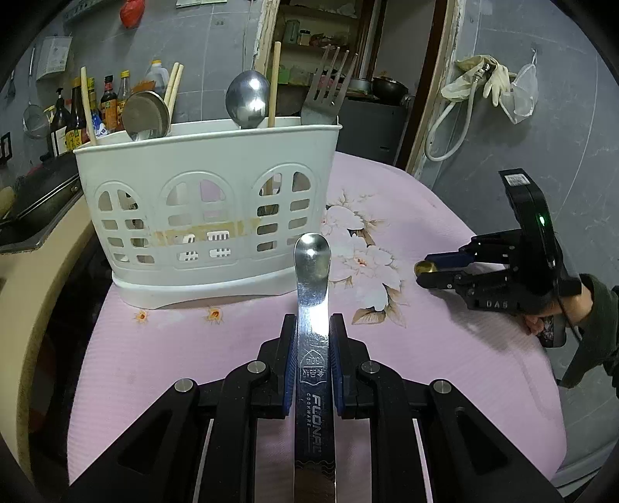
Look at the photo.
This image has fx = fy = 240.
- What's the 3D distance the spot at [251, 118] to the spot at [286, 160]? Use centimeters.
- 7.0 cm
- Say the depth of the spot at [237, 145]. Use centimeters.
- 10.6 cm
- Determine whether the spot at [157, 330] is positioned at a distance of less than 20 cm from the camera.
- Yes
